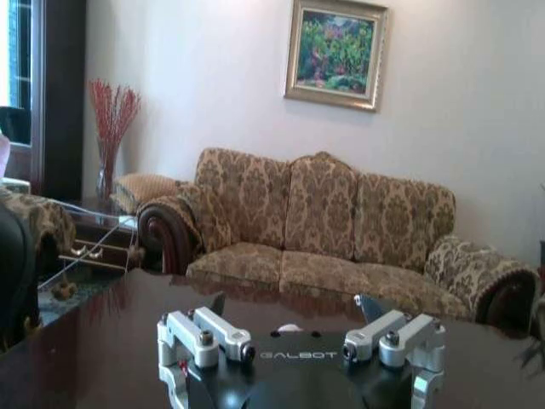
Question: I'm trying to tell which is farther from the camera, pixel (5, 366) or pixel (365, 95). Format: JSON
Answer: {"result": "pixel (365, 95)"}

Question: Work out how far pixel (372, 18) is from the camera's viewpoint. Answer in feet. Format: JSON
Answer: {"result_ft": 7.6}

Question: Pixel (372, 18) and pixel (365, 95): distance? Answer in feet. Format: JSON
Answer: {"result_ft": 1.6}

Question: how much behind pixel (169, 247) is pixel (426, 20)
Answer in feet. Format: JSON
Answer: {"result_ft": 2.4}

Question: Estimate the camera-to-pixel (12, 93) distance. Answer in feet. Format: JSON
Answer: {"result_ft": 7.1}

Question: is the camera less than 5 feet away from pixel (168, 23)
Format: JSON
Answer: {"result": false}

